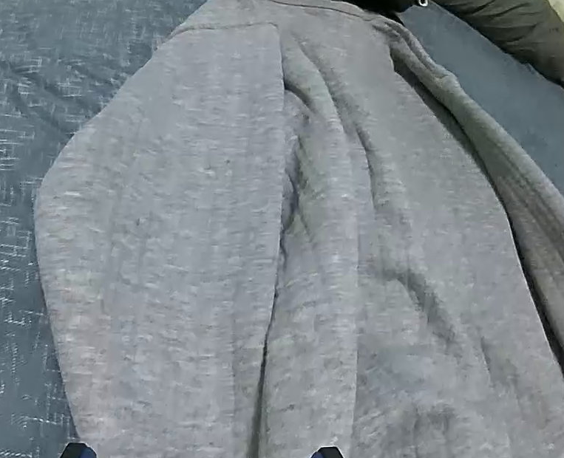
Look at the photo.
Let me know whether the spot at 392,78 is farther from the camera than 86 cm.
No.
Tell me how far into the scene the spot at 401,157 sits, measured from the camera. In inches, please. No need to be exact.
17 in.
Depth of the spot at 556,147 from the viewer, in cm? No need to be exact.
81 cm.
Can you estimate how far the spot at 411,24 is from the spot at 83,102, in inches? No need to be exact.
27 in.
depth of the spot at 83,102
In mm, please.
284 mm.
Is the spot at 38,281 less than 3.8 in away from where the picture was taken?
No.
